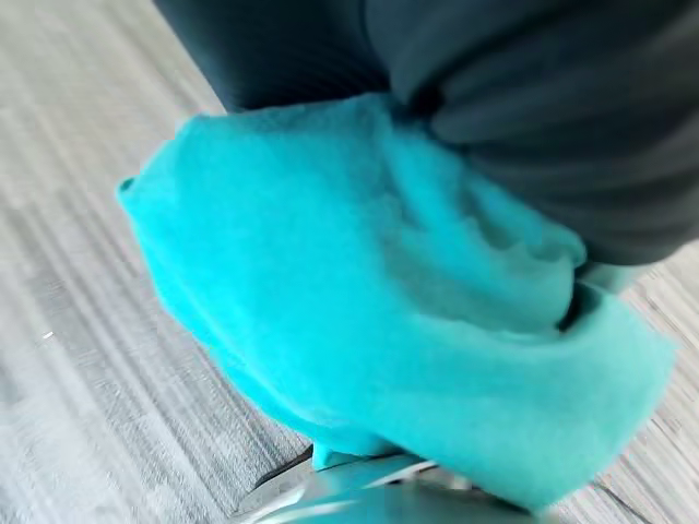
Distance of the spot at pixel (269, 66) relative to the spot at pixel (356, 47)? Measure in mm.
22
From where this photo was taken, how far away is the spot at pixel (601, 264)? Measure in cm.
8.8
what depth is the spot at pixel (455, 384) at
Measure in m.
0.080
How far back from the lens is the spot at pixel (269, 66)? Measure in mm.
79
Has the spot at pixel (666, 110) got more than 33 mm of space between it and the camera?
yes
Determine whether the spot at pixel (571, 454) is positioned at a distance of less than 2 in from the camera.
no
